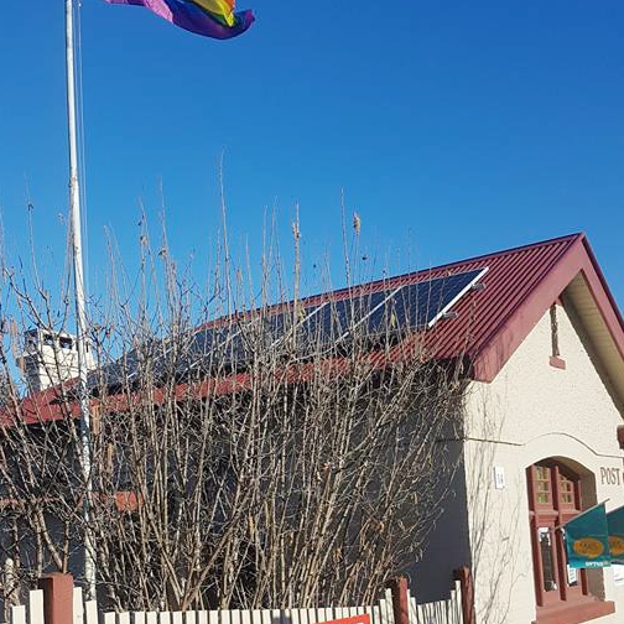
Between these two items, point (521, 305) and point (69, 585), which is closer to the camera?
point (69, 585)

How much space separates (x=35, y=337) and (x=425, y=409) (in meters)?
4.41

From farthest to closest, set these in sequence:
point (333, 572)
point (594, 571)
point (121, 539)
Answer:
1. point (594, 571)
2. point (333, 572)
3. point (121, 539)

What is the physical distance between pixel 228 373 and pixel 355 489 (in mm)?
1670

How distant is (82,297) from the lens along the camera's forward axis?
8.40m

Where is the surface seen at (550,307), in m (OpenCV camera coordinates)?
(3.16, -0.06, 14.23)

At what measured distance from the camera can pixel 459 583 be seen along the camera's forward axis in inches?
416

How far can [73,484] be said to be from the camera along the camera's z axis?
29.3ft

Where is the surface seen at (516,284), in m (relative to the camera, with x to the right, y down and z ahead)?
(2.61, -0.36, 13.66)

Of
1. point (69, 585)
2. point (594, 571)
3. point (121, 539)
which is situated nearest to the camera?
point (69, 585)

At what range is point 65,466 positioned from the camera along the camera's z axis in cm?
852

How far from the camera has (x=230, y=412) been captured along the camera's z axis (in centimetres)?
909

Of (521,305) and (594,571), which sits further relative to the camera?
(594,571)

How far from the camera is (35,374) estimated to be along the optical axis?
8916 mm

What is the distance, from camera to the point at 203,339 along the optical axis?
10264 mm

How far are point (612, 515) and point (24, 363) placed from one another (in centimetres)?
751

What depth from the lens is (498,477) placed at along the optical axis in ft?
39.4

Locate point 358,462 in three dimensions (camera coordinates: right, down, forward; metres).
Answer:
(0.43, 1.41, 10.07)

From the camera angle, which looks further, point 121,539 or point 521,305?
point 521,305

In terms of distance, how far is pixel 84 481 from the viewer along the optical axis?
7.95 meters

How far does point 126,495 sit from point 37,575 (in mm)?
903

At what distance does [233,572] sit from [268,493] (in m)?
0.71

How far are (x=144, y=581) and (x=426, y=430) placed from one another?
4067 mm
